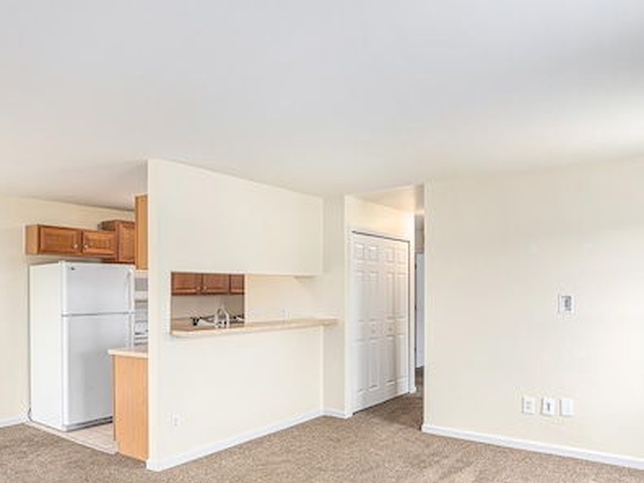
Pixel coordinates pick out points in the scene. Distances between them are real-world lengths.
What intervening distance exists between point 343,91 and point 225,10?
930 mm

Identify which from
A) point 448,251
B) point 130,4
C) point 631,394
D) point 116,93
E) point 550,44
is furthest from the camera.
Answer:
point 448,251

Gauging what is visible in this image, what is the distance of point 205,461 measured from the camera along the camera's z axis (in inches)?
166

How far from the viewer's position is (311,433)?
16.5 ft

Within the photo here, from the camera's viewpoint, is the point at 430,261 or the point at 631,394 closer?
the point at 631,394

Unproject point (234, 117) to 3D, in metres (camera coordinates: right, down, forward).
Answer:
(-0.51, -0.71, 3.19)

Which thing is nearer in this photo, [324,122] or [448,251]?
[324,122]

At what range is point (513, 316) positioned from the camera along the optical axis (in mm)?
4640

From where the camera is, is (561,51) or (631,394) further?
(631,394)

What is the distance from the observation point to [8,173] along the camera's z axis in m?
4.49

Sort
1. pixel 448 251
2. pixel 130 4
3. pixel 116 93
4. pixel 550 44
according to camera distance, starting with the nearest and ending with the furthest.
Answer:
pixel 130 4 → pixel 550 44 → pixel 116 93 → pixel 448 251

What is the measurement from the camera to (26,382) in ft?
18.2

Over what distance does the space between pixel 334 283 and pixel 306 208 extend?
861 millimetres

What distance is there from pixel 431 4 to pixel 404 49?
37 cm

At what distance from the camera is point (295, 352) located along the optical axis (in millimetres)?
5517

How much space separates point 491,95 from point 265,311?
12.7 feet

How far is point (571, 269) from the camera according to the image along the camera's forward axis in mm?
4414

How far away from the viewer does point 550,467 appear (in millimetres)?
4046

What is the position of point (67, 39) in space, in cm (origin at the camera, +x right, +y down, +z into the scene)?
(-102, -80, 219)

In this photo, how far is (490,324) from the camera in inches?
187

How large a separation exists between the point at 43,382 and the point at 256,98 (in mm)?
4186

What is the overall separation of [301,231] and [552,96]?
3172 mm

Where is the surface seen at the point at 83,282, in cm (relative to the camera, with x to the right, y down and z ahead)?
(-242, 42, 541)
